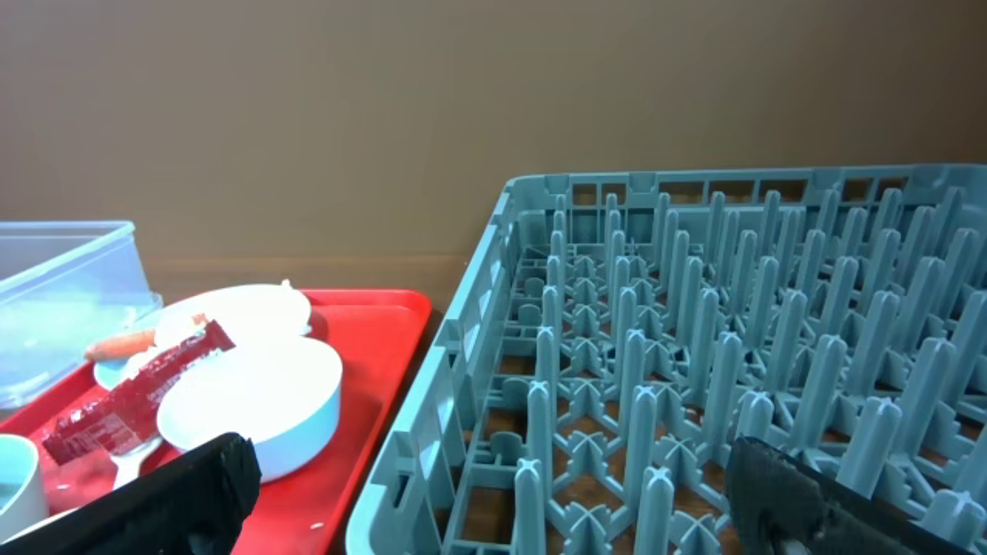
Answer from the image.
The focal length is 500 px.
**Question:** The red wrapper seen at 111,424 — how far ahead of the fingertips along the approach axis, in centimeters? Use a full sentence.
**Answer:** The forward distance from the fingertips along the gripper's axis to the red wrapper seen at 111,424 is 19.2 centimeters.

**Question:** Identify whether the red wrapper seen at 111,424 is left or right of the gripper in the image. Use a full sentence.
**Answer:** Aligning the TCP with the red wrapper seen at 111,424 requires a shift to the left.

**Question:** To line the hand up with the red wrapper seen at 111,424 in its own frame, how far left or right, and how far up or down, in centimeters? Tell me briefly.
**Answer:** You'd move 25.9 centimeters left and 16.2 centimeters down.

